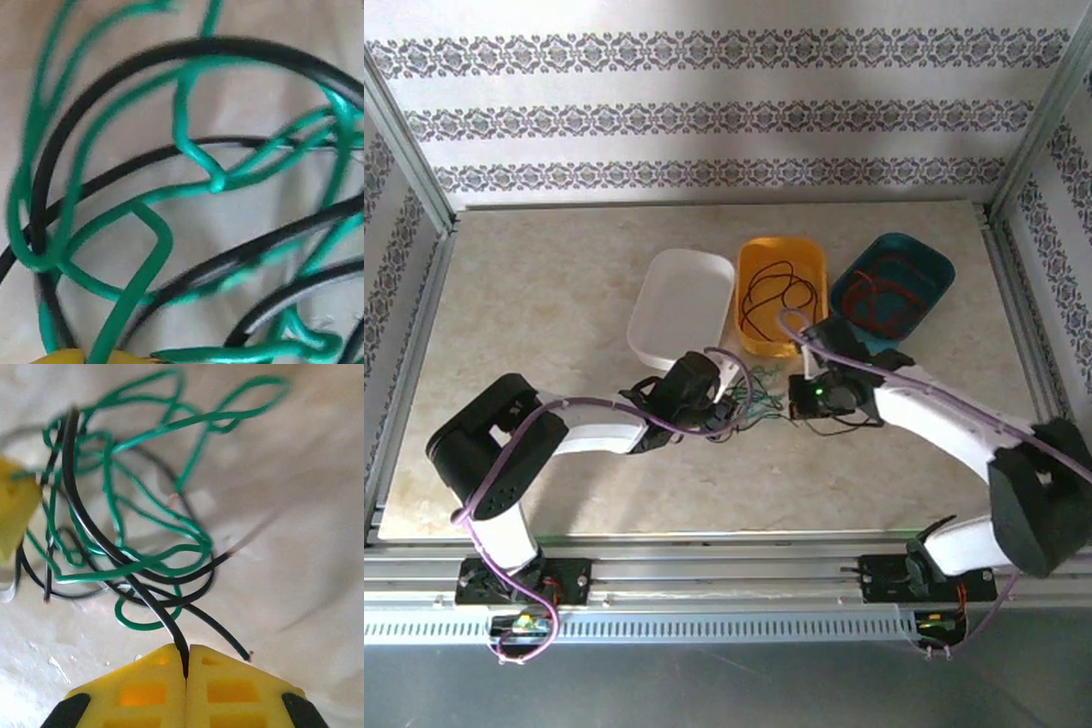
(1) Find the depth of the spot at pixel column 253, row 106.
A: 142 mm
B: 98 mm
Solution: A: 142 mm
(2) Where along the depth axis is the spot at pixel column 273, row 30, counting from the camera?
A: 153 mm
B: 85 mm
Solution: A: 153 mm
(3) How far would I have to move to get from the spot at pixel column 69, row 42 to the spot at pixel column 253, row 106 in a straight line?
A: 230 mm
B: 109 mm
C: 52 mm
Solution: C: 52 mm
(4) What's the range from the camera to the spot at pixel column 362, row 176?
A: 144 mm
B: 42 mm
C: 78 mm
Solution: A: 144 mm
